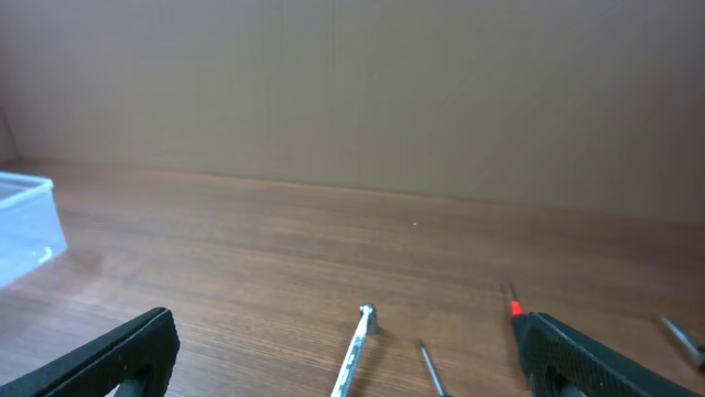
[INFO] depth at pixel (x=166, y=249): 483 millimeters
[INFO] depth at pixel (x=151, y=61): 666 millimeters
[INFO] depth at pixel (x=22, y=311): 376 millimeters
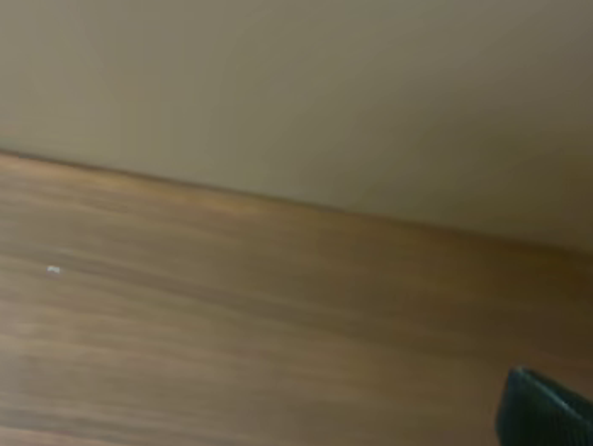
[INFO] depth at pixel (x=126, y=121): 452 millimeters
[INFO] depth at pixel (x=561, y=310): 626 millimeters
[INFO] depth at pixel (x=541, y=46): 386 millimeters
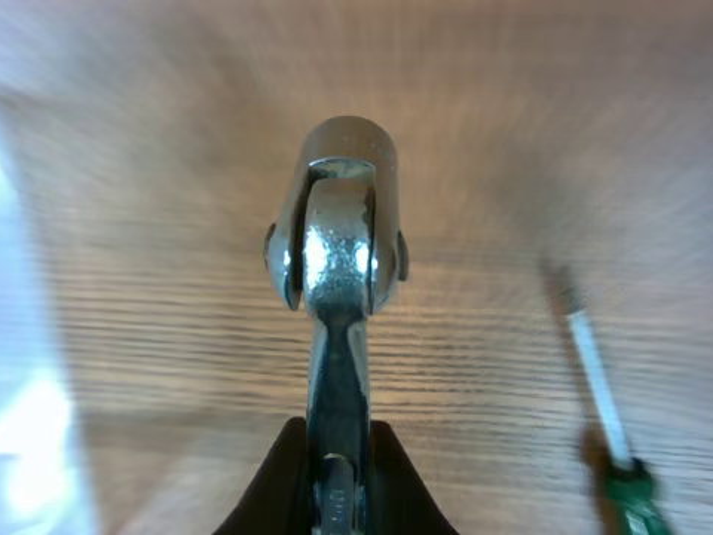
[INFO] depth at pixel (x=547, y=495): 157 millimeters
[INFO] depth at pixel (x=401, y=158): 133 millimeters
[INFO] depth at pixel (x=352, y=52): 127 millimeters
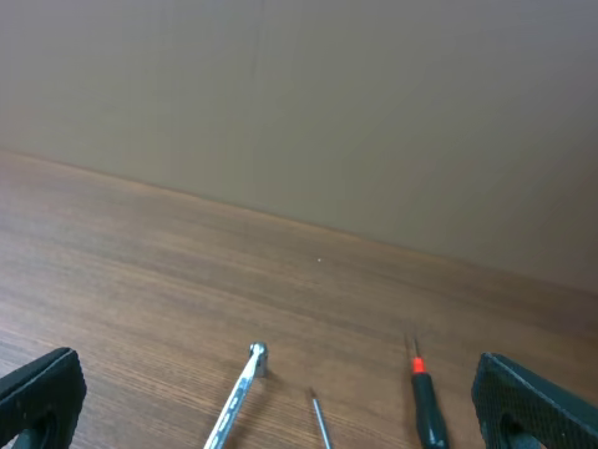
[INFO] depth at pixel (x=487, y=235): 604 millimeters
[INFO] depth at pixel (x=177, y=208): 613 millimeters
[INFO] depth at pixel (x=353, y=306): 467 millimeters
